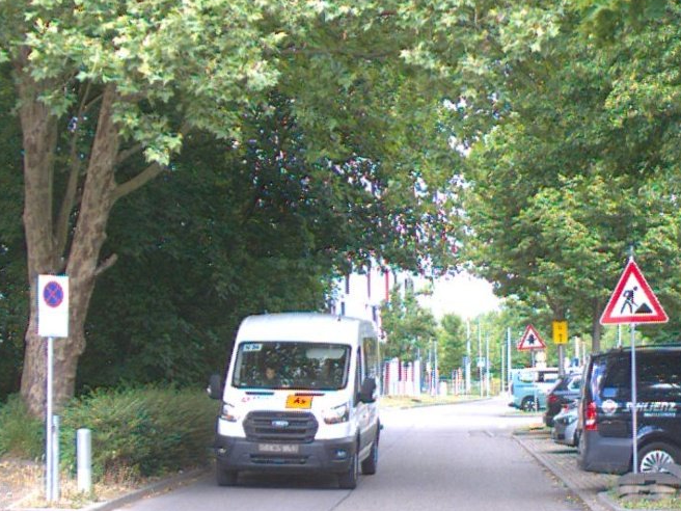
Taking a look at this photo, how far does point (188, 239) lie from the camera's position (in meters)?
34.2

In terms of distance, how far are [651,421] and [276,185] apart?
15.2 metres

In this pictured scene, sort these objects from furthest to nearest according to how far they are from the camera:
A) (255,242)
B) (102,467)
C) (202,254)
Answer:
(255,242), (202,254), (102,467)

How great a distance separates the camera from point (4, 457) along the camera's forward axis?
25.5 metres

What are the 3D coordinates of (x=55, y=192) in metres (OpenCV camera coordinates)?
(-5.00, -1.04, 30.47)

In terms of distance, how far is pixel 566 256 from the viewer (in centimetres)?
4552

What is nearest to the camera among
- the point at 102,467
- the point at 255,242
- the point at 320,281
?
the point at 102,467

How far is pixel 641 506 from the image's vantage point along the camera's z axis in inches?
725

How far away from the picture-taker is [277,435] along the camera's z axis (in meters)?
23.9

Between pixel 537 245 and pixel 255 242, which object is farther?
pixel 537 245

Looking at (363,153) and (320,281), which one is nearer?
(363,153)

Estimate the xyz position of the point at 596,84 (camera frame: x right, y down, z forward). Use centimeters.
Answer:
(297, -189, 1942)

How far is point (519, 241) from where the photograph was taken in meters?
49.0

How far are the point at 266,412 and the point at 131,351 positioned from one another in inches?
408

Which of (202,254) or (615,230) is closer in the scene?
(202,254)

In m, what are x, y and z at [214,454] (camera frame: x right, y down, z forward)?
(-2.17, 3.28, 29.21)

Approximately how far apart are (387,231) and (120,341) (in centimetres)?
638

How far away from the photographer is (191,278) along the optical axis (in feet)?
116

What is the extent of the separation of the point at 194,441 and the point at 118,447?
16.6 feet

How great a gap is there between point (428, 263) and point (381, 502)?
17.2 m

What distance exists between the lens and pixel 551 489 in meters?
23.3

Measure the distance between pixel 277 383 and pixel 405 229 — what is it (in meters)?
13.9

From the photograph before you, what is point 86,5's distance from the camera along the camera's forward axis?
62.9 feet
